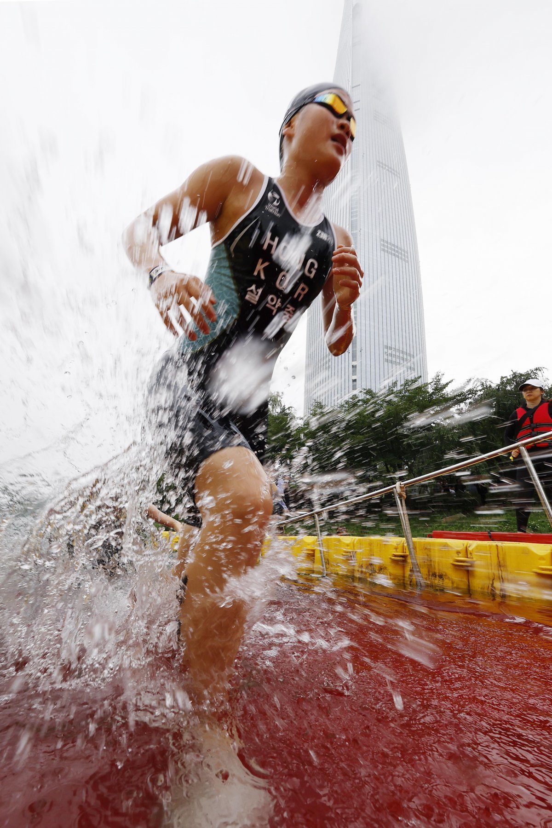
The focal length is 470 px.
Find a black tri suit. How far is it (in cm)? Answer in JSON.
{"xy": [241, 336], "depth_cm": 104.7}
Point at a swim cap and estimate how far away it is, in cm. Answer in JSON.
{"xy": [302, 103], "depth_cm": 117.5}
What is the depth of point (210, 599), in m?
0.821
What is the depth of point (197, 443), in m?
0.899
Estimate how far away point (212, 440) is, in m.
0.897
